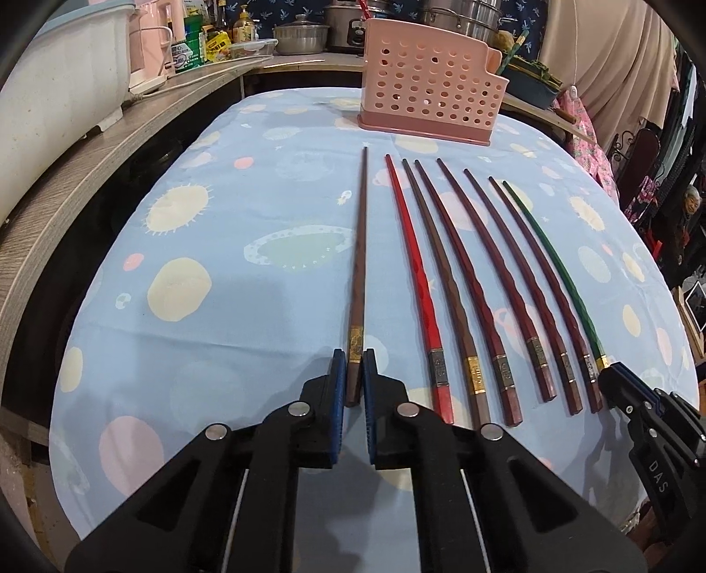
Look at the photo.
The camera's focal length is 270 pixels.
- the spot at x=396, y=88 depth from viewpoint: 25.2 cm.
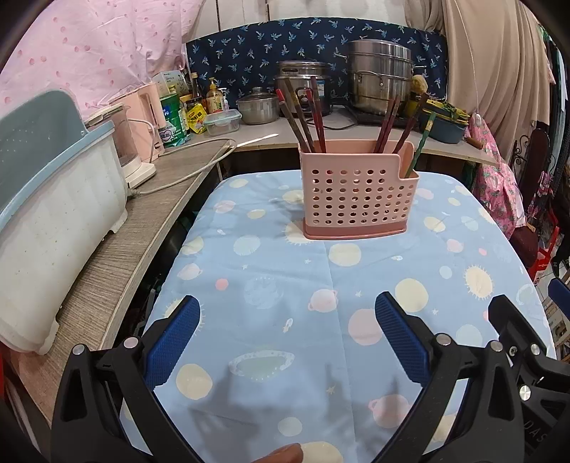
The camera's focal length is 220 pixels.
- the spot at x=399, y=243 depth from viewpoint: 33.0 cm.
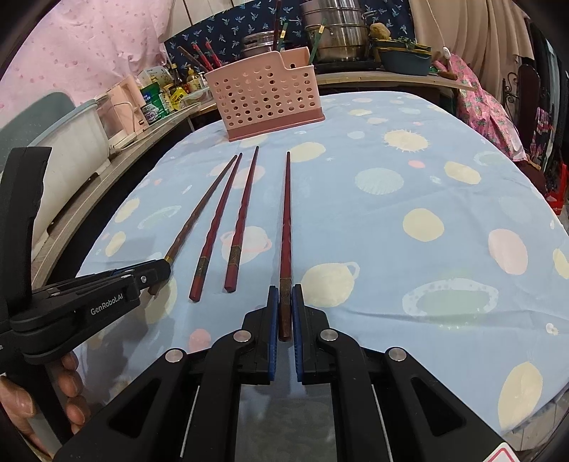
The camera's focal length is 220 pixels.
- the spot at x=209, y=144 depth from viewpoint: 41.1 cm.
